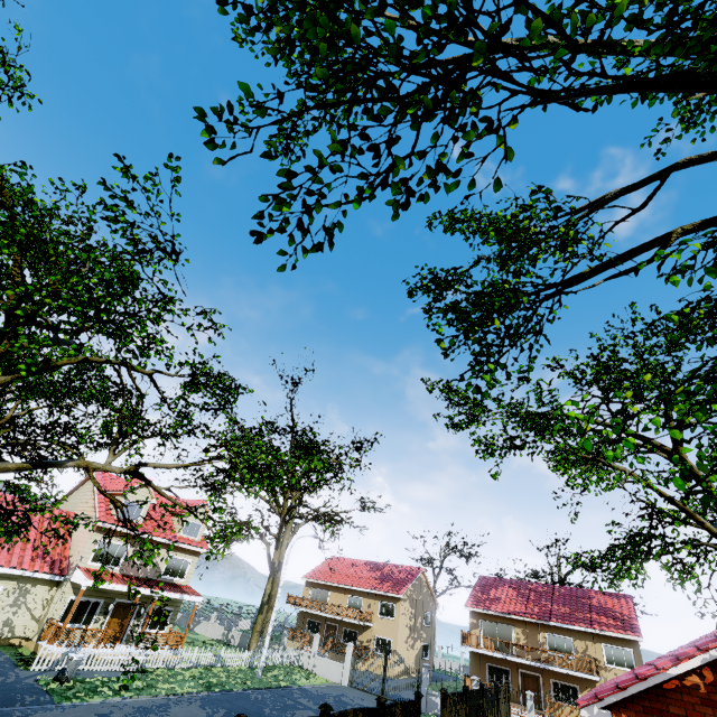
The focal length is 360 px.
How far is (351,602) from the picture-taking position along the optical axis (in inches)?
1578

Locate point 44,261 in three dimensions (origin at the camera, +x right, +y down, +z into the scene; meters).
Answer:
(-6.11, -1.88, 6.97)

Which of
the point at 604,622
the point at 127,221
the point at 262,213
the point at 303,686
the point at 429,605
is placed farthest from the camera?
the point at 429,605

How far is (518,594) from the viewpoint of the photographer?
3491 cm

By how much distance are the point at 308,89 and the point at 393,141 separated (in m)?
0.99

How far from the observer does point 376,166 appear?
3.05 m

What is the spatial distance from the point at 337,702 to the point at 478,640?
14.5 meters

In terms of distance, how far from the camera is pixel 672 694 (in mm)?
8016

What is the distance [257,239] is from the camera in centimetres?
329

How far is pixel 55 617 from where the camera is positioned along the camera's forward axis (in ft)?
64.7

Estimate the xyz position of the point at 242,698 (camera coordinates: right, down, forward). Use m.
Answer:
(-6.15, 18.02, 19.00)

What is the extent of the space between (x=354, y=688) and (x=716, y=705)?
26852 mm

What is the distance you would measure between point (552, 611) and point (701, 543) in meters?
12.9

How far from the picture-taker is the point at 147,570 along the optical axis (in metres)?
24.0

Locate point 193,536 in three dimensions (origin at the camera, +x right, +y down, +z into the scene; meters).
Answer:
(-12.51, 13.44, 27.14)

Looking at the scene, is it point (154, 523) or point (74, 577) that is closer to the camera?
point (74, 577)

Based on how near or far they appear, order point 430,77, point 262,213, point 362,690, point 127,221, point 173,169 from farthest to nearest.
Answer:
1. point 362,690
2. point 127,221
3. point 173,169
4. point 262,213
5. point 430,77

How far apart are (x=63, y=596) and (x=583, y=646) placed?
37.2m

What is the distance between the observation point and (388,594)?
38000mm

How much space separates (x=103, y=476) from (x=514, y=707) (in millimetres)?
35454

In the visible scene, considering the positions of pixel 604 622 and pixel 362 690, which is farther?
pixel 604 622

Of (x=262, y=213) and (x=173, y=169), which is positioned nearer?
(x=262, y=213)

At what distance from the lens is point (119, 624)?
2225cm
